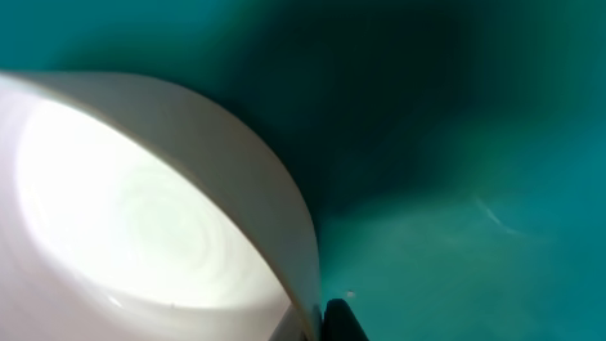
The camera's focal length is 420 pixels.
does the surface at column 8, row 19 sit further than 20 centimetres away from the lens no
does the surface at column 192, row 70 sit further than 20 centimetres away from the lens no
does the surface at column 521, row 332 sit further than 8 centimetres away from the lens yes
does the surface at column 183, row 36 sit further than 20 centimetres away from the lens no
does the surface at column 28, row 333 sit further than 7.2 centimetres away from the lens yes
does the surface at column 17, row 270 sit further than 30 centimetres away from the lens no
